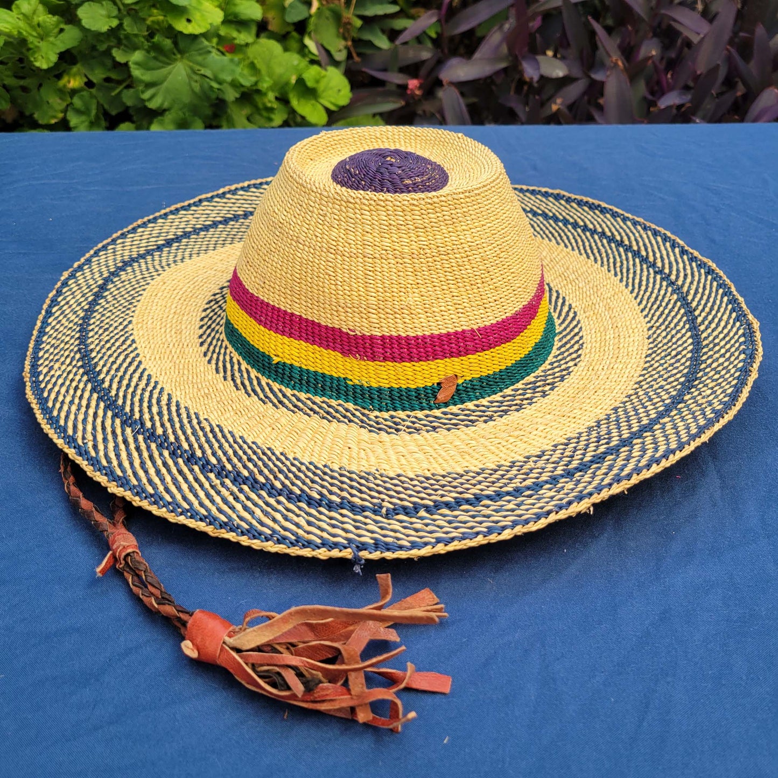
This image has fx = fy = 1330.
> Tell me which of the straw hat at pixel (384,350) and the spot at pixel (182,287) sits nearer to the lens.
The straw hat at pixel (384,350), by the look of it.
> Tell me which of the hat crown at pixel (389,262) and the spot at pixel (168,293) sits nearer to the lens.
The hat crown at pixel (389,262), by the look of it.
> Depth reading at the leather tassel at pixel (287,637)?
67.1 cm from the camera.
> I want to know how far the spot at pixel (379,453) is from the camera.
Its depth is about 75.0 cm.
> Looking at this photo, what's the depth of the spot at pixel (711,415)?
It's 76.2 cm away.
> Not the pixel distance, the real one: how far is the hat crown at pixel (389,262) from the leather tassel at pixel (287,637)?
Around 22.1 cm.
